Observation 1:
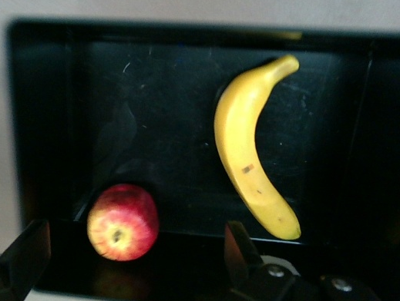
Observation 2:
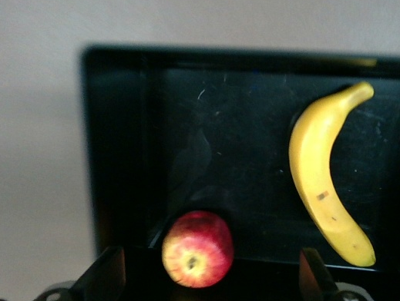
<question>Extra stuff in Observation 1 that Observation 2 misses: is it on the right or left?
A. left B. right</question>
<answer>B. right</answer>
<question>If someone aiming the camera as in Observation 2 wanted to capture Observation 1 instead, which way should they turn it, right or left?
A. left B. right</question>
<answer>B. right</answer>
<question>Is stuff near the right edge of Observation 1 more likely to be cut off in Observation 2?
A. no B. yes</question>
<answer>B. yes</answer>
